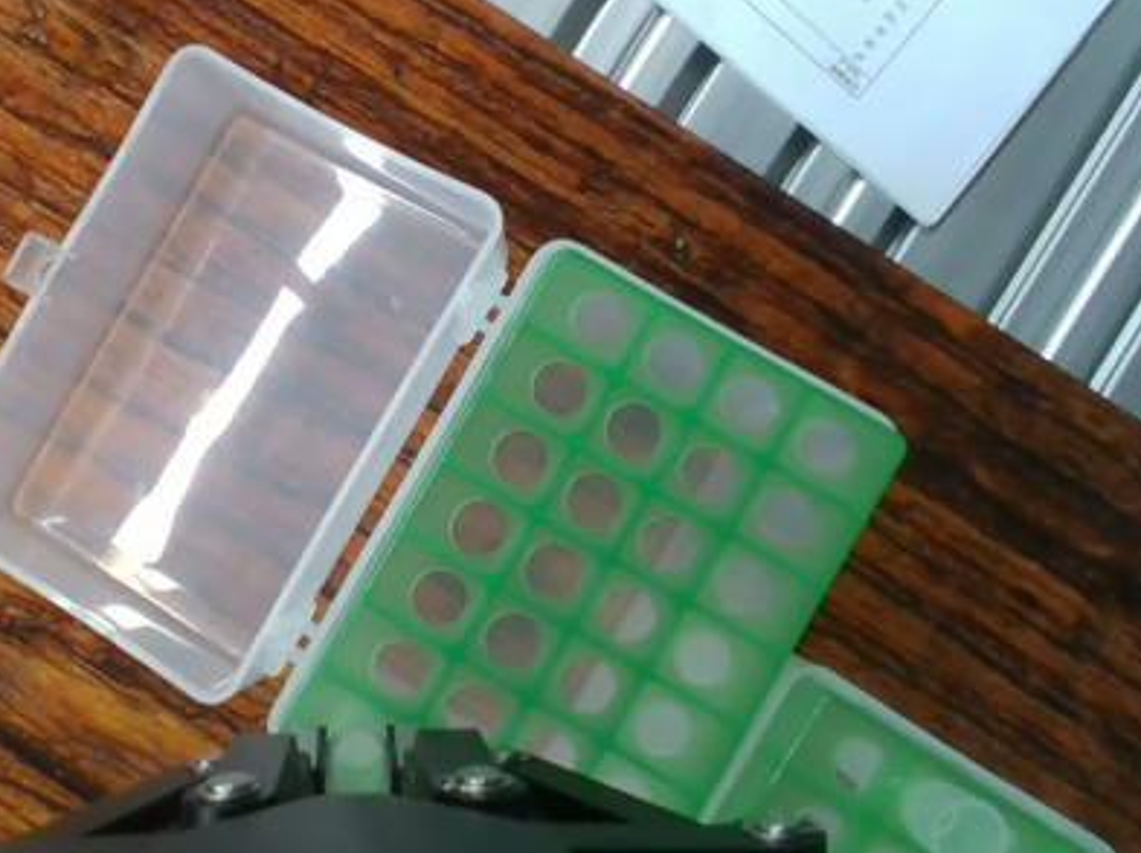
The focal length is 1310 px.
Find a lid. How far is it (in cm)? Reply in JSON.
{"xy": [265, 288], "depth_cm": 39.9}
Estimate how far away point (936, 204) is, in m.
0.412
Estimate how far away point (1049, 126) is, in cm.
41.6
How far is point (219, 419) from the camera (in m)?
0.398
